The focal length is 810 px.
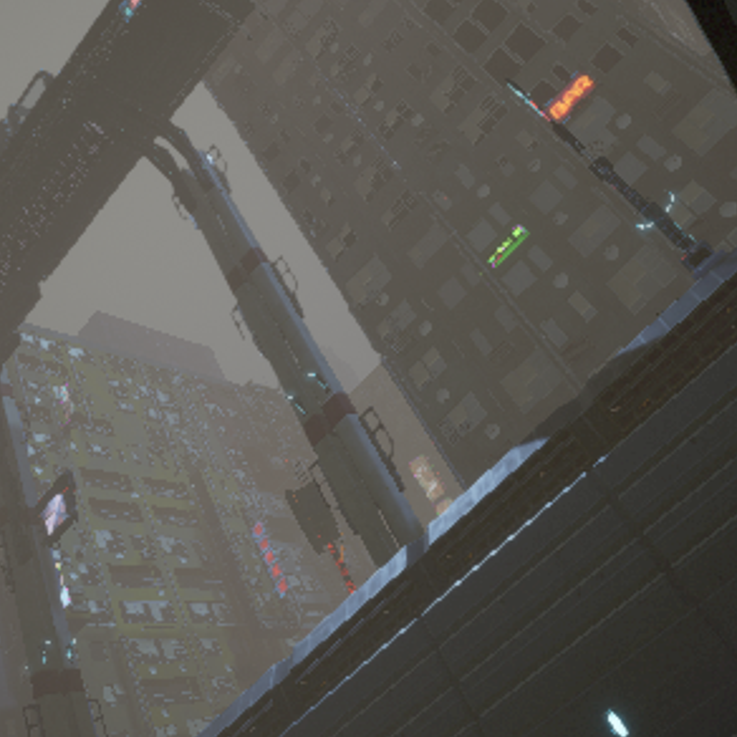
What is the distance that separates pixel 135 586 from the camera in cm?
6095

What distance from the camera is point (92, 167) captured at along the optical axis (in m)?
39.9

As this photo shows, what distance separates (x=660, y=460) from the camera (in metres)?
18.6

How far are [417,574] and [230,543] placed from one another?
47927 millimetres

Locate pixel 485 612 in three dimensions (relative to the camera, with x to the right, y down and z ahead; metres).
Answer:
(2.89, 5.95, 20.18)

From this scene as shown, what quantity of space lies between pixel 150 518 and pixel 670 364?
53.6m

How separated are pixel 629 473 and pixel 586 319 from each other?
1347cm

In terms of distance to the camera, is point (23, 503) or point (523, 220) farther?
point (23, 503)

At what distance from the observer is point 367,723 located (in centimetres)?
2157

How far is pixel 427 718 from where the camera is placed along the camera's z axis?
2052 cm

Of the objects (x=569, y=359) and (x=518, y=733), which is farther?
(x=569, y=359)

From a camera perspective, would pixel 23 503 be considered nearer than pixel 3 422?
Yes

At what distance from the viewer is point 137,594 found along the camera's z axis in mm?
59163

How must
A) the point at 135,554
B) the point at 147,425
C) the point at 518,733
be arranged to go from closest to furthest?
the point at 518,733 → the point at 135,554 → the point at 147,425

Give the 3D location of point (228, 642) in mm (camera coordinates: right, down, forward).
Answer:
(-10619, 20663, 62459)

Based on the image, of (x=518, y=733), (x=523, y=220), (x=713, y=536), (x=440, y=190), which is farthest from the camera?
(x=440, y=190)

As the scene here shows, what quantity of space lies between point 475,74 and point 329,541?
23.8 m

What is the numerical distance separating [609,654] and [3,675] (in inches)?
1768

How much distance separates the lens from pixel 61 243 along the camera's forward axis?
43184 millimetres

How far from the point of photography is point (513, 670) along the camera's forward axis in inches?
764

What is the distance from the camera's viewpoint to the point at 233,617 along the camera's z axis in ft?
213

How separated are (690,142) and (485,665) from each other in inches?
882

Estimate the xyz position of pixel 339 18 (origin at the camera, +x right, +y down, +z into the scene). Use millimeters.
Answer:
(-1621, -19725, 44537)
